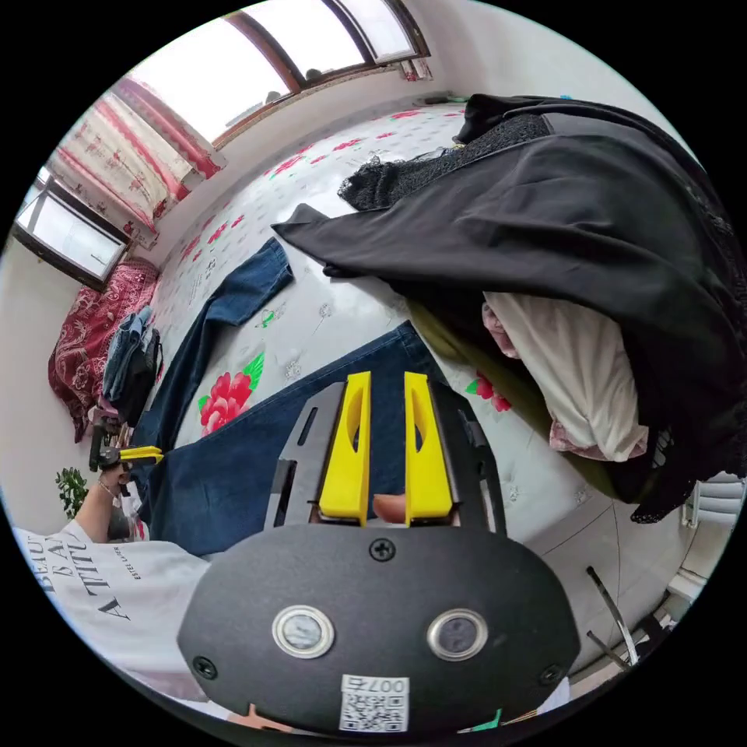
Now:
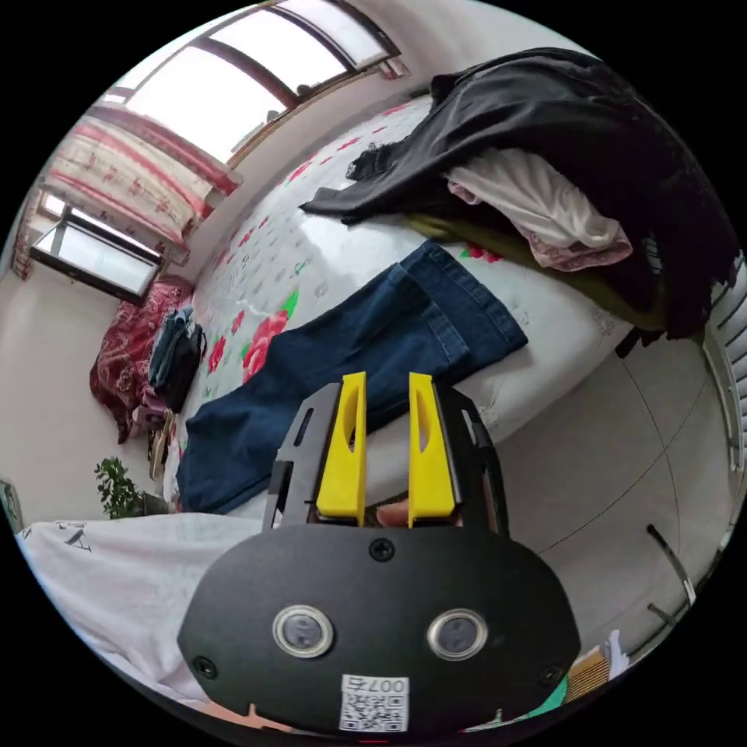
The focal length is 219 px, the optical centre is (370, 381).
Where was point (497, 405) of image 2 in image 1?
hidden
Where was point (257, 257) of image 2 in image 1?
[224, 270]
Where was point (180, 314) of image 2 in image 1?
[135, 325]
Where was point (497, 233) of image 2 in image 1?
[519, 383]
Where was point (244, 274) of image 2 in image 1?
[207, 286]
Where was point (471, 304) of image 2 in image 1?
hidden
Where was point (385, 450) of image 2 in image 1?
hidden
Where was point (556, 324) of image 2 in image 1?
[539, 503]
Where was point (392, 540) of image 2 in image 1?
on the gripper
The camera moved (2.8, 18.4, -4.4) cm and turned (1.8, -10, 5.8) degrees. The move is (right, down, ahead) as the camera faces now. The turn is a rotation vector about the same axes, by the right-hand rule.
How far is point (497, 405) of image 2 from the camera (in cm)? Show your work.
In image 1: hidden, so can't triangulate
Depth by eye: about 21.1 cm
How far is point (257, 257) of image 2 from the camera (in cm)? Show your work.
In image 1: (224, 270)
Lens distortion: too large to triangulate
Depth by eye: about 70.9 cm
